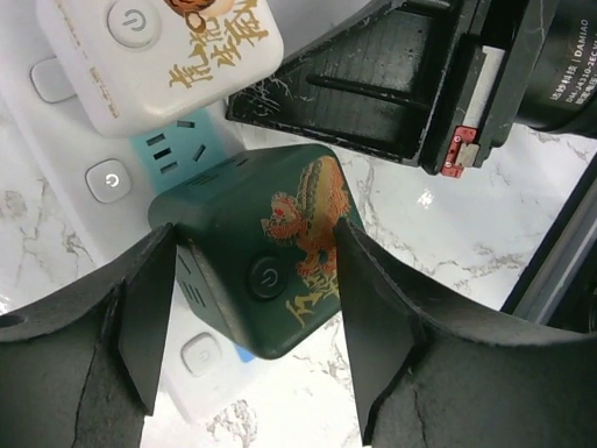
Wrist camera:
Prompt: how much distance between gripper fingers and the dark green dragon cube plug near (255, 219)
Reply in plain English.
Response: About 0.5 in from the dark green dragon cube plug near (255, 219).

